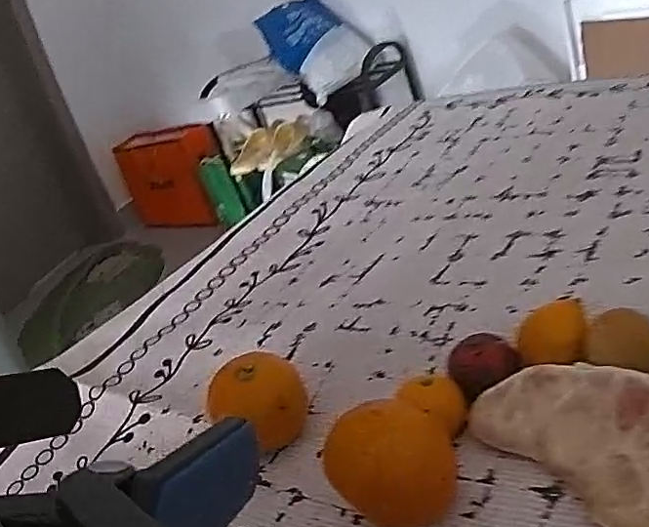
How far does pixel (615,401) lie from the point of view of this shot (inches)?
8.0 inches
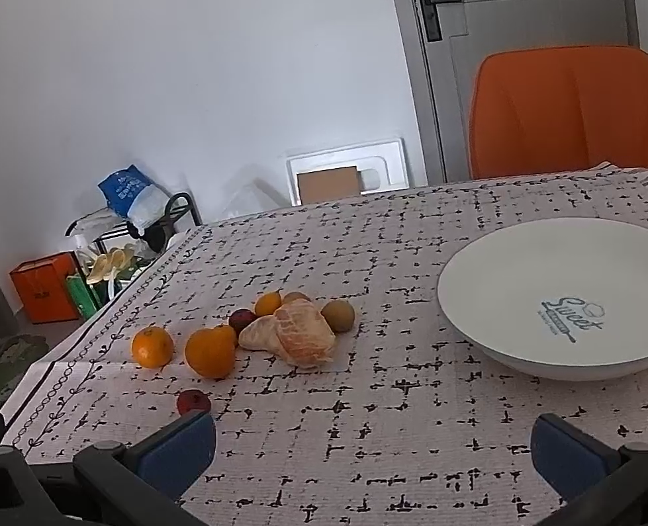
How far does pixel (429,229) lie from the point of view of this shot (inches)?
20.9 inches
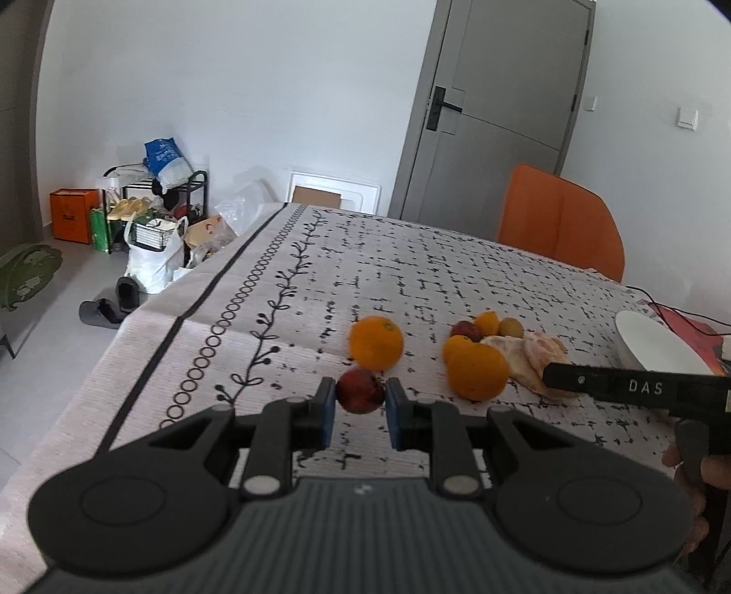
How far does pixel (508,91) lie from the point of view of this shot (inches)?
54.0 inches
